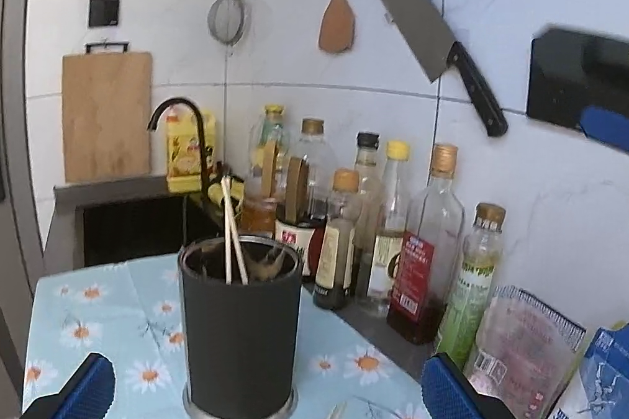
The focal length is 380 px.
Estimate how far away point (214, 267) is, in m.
0.360
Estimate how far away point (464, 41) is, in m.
0.375
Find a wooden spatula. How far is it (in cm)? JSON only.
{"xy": [337, 20], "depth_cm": 56.4}
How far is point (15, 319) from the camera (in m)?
1.060
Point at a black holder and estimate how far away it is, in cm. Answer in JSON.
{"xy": [241, 331], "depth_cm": 29.7}
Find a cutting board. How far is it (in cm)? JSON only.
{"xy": [106, 87], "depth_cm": 91.5}
